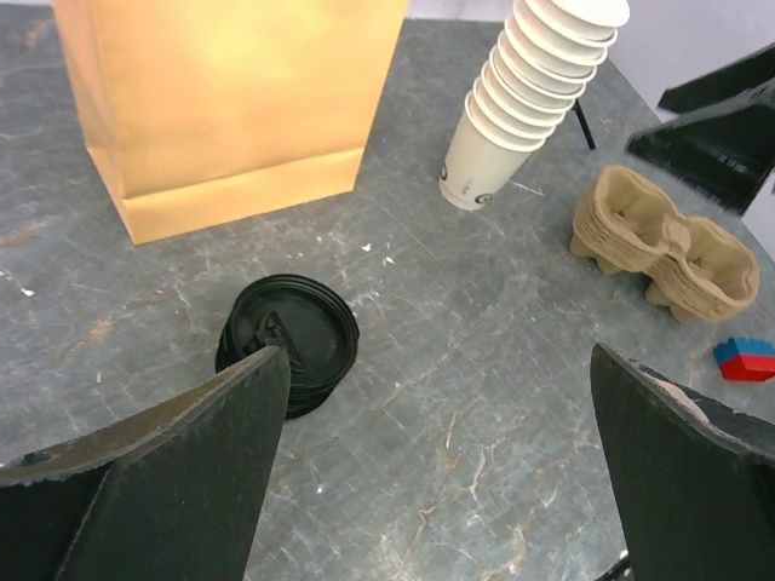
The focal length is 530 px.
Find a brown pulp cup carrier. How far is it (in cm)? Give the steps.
Position in the image: (687, 266)
Endpoints: (581, 198), (749, 304)
Size in pixels = sqrt((749 - 581)^2 + (304 - 198)^2) = 199 px
Actual size ≈ 21.3 cm
Distance from the camera = focal length * actual size / size in pixels = 530 * 21.3 / 199 = 56.7 cm
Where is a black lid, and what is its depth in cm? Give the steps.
Position in the image: (291, 315)
Endpoints: (234, 303), (342, 376)
Size in pixels = sqrt((342 - 234)^2 + (376 - 303)^2) = 130 px
Actual size ≈ 9.0 cm
Distance from the camera = focal length * actual size / size in pixels = 530 * 9.0 / 130 = 36.7 cm
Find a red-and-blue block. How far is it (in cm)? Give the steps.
Position in the image: (747, 360)
Endpoints: (747, 380), (750, 339)
Size in pixels = sqrt((750 - 747)^2 + (380 - 339)^2) = 41 px
Actual size ≈ 4.7 cm
Distance from the camera = focal length * actual size / size in pixels = 530 * 4.7 / 41 = 60.8 cm
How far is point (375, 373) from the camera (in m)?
0.447
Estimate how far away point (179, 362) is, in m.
0.393
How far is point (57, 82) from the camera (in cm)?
47.6
